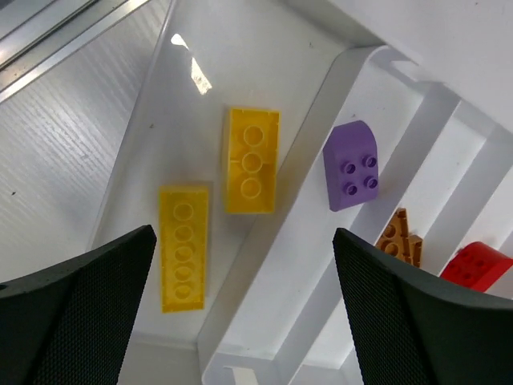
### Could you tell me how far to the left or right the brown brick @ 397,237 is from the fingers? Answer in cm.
right 12 centimetres

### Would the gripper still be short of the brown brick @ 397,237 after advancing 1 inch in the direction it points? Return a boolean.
true

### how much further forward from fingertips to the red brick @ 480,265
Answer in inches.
2 inches

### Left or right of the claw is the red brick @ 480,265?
right

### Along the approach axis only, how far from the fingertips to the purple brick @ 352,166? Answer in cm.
7 centimetres

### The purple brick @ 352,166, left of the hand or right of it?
right

